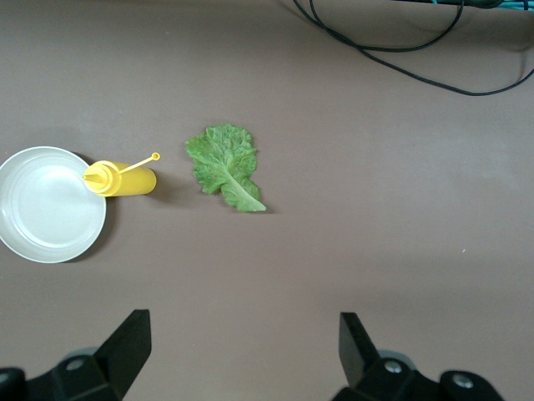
Seen from the wrist camera, if the leaf were carried over to a box held by the gripper, which way would the leaf move, left or right?
=> right
From the camera's view, is it false that the leaf is to the left of the gripper?
=> no
If a conveyor moved the yellow squeeze bottle at pixel (110, 179) sideways until it reached the gripper, would it carry the yellow squeeze bottle at pixel (110, 179) right or left in the camera image?
=> right
